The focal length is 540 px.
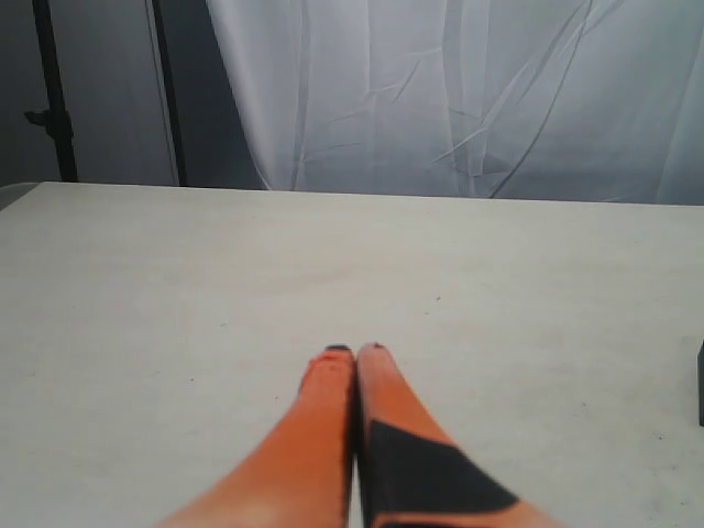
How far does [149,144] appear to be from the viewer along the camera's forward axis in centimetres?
104.1

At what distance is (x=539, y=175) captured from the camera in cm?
76.6

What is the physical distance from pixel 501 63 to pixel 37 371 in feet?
1.986

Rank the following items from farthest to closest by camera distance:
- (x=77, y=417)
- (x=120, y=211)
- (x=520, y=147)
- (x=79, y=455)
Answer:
(x=520, y=147) > (x=120, y=211) > (x=77, y=417) > (x=79, y=455)

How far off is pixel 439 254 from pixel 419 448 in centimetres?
49.0

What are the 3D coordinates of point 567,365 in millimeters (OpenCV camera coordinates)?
(165, 96, 415)

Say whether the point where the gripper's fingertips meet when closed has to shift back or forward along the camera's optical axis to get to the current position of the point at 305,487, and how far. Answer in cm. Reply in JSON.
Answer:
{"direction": "back", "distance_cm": 5.3}

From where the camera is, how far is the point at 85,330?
44.0cm

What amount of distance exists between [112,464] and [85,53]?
84.4cm

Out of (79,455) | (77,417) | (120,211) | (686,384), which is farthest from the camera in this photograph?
(120,211)

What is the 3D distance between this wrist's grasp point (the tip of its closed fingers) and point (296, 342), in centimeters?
31.9

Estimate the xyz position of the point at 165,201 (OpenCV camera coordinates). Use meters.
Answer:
(-0.225, -0.046, 0.662)

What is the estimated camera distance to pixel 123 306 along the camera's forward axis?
1.540 feet

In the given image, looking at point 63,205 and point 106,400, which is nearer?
point 106,400

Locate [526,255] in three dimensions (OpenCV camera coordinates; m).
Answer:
(0.183, 0.017, 0.565)

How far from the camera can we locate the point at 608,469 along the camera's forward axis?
1.096ft

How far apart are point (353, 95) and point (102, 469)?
0.540 meters

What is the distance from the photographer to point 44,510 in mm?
300

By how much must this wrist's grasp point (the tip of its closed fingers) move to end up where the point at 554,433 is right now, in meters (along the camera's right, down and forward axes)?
(0.132, 0.095, 0.237)

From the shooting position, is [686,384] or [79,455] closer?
[79,455]

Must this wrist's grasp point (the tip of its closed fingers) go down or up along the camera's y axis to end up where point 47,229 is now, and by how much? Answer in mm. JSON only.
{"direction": "up", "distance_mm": 43}

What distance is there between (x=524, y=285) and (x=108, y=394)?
14.33 inches

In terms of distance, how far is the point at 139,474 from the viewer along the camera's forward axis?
322mm

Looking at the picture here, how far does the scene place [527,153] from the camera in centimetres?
75.2

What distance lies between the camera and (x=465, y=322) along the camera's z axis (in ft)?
1.508

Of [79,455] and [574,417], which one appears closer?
[79,455]

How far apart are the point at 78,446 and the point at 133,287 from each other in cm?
17.9
